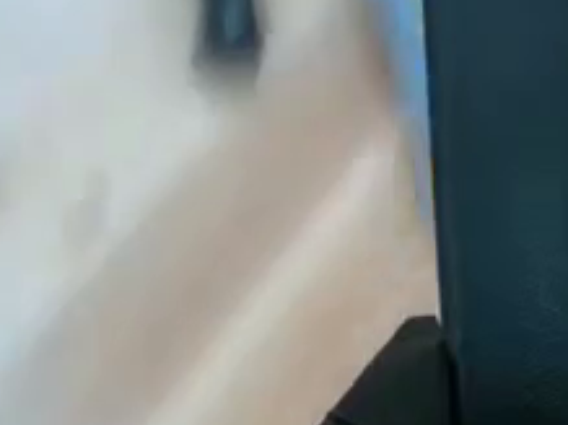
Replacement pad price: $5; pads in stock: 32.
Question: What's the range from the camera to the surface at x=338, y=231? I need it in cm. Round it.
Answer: 24

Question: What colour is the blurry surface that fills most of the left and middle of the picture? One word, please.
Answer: Beige

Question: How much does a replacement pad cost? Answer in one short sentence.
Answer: A replacement pad costs $5.

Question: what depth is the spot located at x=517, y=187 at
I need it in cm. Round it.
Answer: 9

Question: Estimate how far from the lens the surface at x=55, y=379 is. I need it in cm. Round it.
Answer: 22

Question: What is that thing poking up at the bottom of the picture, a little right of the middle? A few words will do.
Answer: A dark, angular piece, possibly a gripper part

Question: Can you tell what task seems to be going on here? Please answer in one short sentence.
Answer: The view is too close and blurry to tell what task is going on.

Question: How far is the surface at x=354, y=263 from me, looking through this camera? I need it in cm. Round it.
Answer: 24

